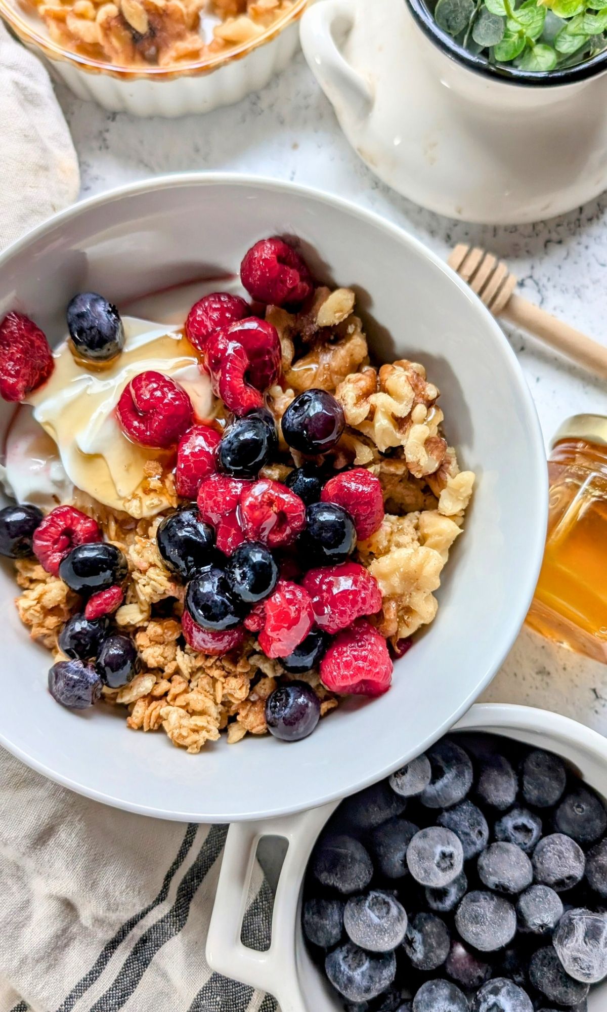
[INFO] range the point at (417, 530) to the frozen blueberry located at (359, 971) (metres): 0.103
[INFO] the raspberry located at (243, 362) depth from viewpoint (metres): 0.247
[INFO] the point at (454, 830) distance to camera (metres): 0.282
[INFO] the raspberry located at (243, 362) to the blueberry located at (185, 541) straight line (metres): 0.039
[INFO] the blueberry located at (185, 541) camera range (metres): 0.243
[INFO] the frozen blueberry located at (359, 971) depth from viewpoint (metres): 0.271
